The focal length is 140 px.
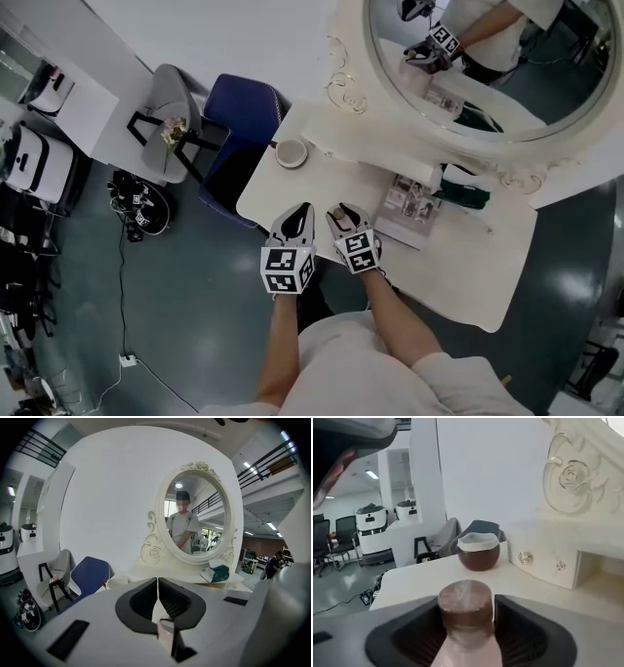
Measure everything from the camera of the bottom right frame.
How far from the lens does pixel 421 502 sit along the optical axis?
124.2 centimetres

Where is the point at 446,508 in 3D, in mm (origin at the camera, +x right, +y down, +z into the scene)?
(-216, -322, 1306)

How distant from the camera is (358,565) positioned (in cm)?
213.4

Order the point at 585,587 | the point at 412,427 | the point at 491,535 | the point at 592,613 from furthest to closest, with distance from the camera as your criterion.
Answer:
the point at 412,427
the point at 491,535
the point at 585,587
the point at 592,613

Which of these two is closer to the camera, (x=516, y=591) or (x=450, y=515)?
(x=516, y=591)

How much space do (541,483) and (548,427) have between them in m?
0.142

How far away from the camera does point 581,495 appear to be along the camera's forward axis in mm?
216

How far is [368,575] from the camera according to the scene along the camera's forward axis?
5.843 ft

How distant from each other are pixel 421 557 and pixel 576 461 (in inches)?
35.08

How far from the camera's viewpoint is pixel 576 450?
0.192m

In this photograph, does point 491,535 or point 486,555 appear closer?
point 486,555

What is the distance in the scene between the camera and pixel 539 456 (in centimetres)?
28.8

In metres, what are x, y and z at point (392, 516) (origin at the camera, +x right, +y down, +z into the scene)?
(-1.581, -0.516, 2.673)

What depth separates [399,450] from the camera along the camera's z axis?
7.993 feet

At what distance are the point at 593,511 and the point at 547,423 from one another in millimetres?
225

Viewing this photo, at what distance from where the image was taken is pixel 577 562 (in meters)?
0.172

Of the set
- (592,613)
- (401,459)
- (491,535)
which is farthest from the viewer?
(401,459)

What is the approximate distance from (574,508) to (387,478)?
3.211m

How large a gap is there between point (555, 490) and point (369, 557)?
8.464ft

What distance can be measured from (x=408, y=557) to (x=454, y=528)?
616 millimetres

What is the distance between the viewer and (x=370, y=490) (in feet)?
11.251

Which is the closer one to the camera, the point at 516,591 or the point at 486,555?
the point at 516,591

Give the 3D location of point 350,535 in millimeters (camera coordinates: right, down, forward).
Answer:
(-2030, -63, 2004)
